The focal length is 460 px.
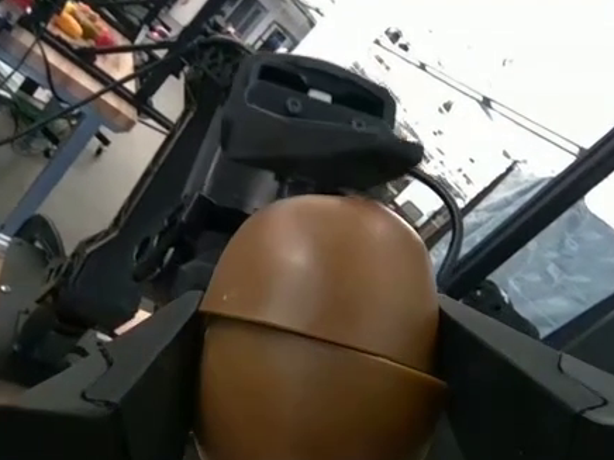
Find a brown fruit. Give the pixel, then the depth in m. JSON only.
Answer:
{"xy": [323, 342], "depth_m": 0.080}

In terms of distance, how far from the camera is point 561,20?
11.887 ft

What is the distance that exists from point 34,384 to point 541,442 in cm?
49.9

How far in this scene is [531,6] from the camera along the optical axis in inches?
149.12

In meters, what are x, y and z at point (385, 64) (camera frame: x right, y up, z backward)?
(0.833, 1.795, -5.054)

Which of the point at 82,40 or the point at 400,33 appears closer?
the point at 82,40

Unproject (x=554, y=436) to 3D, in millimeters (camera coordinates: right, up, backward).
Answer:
(33, -28, -63)

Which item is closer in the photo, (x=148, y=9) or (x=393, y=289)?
(x=393, y=289)

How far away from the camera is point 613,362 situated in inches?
75.24

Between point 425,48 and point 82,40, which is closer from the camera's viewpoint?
point 82,40

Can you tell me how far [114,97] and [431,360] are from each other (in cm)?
148.6

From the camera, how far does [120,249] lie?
1.383ft

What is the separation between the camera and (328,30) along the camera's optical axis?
16.321 ft

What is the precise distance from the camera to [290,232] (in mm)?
89

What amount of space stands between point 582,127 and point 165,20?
3.233m

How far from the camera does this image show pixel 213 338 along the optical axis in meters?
0.088

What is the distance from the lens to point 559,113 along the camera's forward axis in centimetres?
388.1

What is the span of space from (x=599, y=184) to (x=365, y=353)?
0.582 metres
